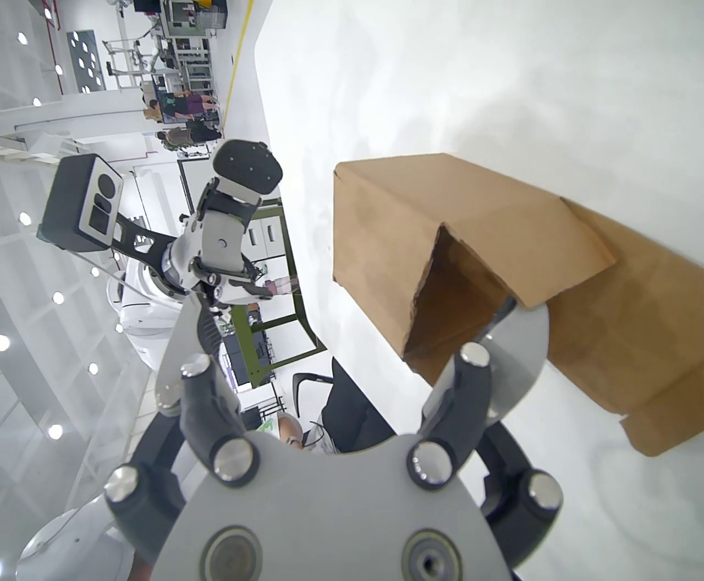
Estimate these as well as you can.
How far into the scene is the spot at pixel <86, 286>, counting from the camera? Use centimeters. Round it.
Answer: 524 centimeters
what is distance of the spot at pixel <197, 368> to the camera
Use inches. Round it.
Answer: 3 inches
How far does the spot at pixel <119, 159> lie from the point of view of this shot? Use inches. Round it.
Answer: 215 inches
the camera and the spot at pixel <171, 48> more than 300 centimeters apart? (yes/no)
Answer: yes
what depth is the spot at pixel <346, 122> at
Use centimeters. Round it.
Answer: 27 centimeters
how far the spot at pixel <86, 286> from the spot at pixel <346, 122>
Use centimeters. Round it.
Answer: 734 centimeters
